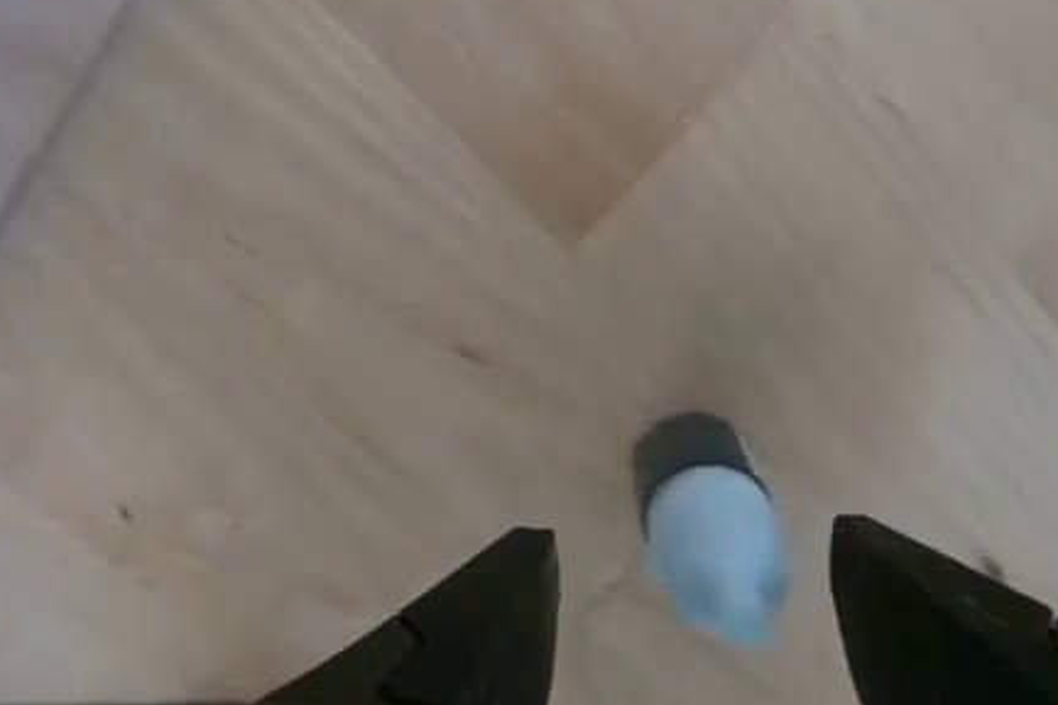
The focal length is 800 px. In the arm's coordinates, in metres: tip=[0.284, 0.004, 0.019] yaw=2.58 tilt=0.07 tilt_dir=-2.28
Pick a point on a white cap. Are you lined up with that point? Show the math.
White cap: pixel (709, 547)
Spot straight below the gripper: (689, 516)
Gap right in the image: about 0.004 m
Gap up in the image: about -0.004 m
Image right, in the arm's axes = (cos(yaw), sin(yaw)) = (cos(2.58), sin(2.58)) = (-0.846, 0.533)
Image up, in the arm's axes = (-sin(yaw), cos(yaw)) = (-0.533, -0.846)
Move = gap right * image right + gap up * image up = 0.004 * (-0.846, 0.533) + (-0.004) * (-0.533, -0.846) = (-0.001, 0.006) m
Goal = tip + move = (0.284, 0.004) + (-0.001, 0.006) = (0.283, 0.010) m
Length of the move = sqrt((-0.001)^2 + 0.006^2) = 0.006 m
Lined up (within 0.02 m)? 0.006 < 0.02, so yes
